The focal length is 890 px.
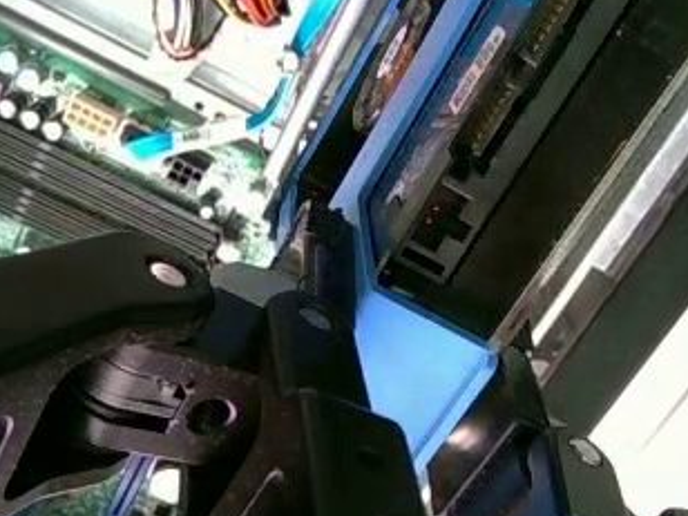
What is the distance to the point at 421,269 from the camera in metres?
0.155

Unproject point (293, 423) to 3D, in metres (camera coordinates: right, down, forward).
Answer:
(-0.005, 0.017, 0.092)

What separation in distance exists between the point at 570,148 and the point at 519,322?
0.102 feet

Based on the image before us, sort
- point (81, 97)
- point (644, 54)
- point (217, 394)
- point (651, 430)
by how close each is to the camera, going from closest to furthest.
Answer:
point (217, 394)
point (644, 54)
point (81, 97)
point (651, 430)

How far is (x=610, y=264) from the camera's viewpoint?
215mm

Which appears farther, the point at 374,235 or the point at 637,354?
the point at 637,354

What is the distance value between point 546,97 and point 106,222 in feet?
0.841

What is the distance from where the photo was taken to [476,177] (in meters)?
0.151

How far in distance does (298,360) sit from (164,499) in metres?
0.335

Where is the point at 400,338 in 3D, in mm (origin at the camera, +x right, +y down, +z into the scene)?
(10, 14, 147)

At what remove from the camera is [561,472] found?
0.371ft

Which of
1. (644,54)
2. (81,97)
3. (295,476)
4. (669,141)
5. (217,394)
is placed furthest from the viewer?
(81,97)

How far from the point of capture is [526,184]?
0.495 feet

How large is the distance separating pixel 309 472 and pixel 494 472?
5.1 cm

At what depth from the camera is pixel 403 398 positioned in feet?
0.490

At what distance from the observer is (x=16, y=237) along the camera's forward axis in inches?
14.60

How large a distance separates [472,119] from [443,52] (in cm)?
1.6

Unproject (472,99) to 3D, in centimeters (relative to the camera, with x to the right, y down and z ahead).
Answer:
(2.1, -2.6, 15.0)

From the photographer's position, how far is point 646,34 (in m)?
0.143

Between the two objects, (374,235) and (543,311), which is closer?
(374,235)

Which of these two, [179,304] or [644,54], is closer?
[179,304]

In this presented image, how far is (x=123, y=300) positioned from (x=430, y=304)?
0.069 m

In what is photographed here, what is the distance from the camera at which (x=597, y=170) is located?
150mm
